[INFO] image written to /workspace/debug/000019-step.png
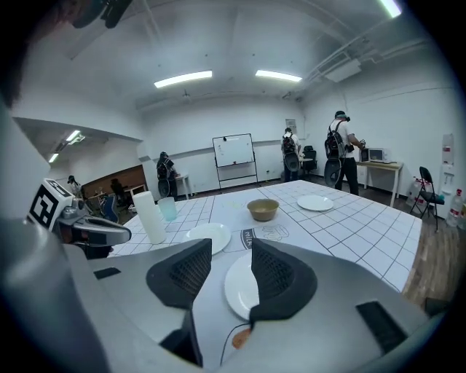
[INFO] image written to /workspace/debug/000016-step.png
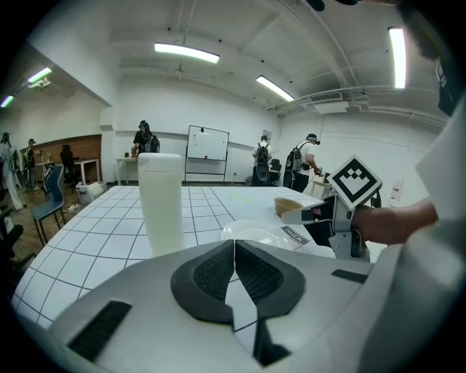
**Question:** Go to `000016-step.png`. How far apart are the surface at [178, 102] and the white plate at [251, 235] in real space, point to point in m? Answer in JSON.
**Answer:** {"value_m": 3.73}

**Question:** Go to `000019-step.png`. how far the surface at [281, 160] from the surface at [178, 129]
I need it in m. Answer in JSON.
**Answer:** {"value_m": 3.71}

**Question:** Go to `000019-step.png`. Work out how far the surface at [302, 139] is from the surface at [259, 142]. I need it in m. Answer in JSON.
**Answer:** {"value_m": 1.82}

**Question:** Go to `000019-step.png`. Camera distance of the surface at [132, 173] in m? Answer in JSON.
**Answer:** {"value_m": 3.04}

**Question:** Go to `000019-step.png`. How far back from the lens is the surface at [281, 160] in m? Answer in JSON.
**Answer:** {"value_m": 3.80}

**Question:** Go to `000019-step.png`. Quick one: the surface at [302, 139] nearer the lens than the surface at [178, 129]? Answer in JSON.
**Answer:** {"value": false}

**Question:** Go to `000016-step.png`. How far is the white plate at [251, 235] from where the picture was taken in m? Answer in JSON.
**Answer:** {"value_m": 0.26}

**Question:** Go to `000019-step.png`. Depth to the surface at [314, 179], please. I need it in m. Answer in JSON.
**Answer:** {"value_m": 3.30}

